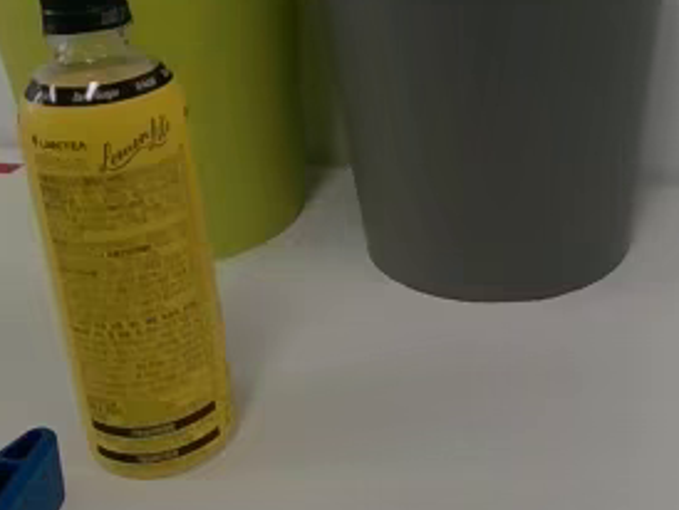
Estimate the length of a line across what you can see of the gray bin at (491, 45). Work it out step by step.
Physical span ≈ 15.8 cm
Edges: (338, 66), (648, 66)
Span in pixels = 648 − 338 = 310 px
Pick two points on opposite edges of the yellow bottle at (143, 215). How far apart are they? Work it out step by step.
Physical span ≈ 5.8 cm
Edges: (42, 233), (198, 206)
Span in pixels = √((198 − 42)² + (233 − 206)²) = 158 px
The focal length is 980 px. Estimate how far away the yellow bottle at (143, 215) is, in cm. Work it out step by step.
Distance from the camera = focal length × physical span ÷ span in pixels = 980 × 5.8 ÷ 158 = 36.0 cm
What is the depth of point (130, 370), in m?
0.379
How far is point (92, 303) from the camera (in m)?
0.369
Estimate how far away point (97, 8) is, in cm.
34.6
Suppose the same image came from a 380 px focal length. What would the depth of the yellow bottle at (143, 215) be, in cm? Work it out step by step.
Distance from the camera = focal length × physical span ÷ span in pixels = 380 × 5.8 ÷ 158 = 13.9 cm
